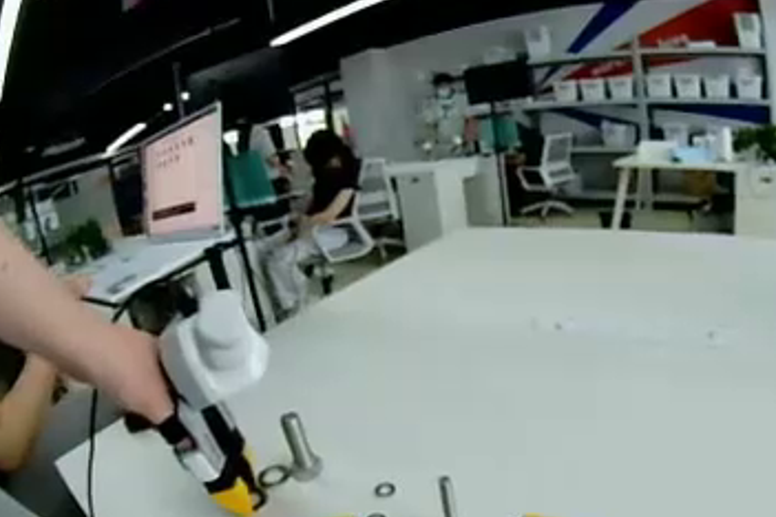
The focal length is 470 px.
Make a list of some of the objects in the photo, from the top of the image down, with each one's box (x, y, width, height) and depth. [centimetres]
- white storage bin: [606, 75, 29, 27], 438.5 cm
- computer monitor: [141, 104, 85, 135], 81.2 cm
- white office chair: [517, 133, 62, 86], 446.1 cm
- white desk: [387, 157, 115, 95], 359.0 cm
- metal bolt: [281, 413, 42, 69], 42.4 cm

